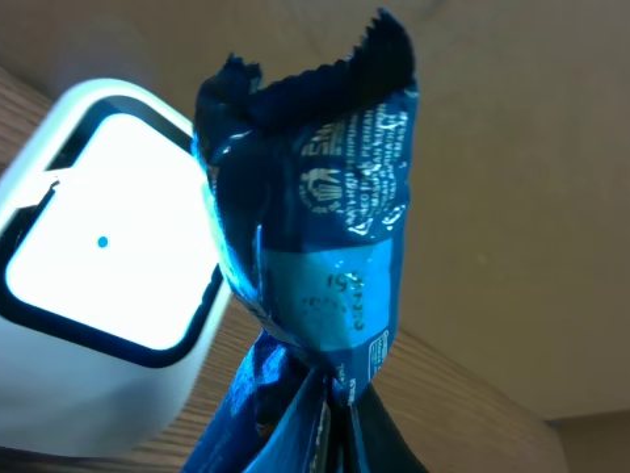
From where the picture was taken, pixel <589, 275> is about 34.4 centimetres away.
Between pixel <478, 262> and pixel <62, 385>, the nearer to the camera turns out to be pixel <62, 385>.
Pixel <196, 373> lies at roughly 16.7 centimetres from the camera.
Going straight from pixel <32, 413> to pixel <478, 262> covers 30.0 centimetres.
